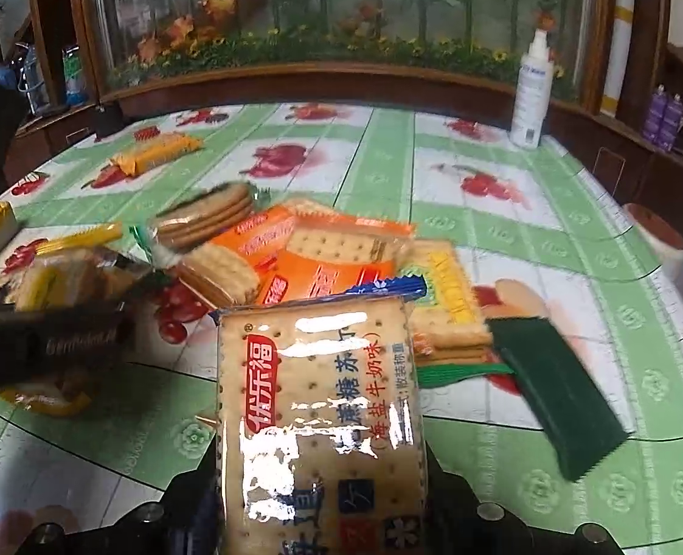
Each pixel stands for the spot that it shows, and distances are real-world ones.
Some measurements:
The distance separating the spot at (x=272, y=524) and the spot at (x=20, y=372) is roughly 3.2 inches.
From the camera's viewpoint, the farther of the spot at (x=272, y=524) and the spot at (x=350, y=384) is the spot at (x=350, y=384).
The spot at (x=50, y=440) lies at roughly 5.1 inches from the camera.
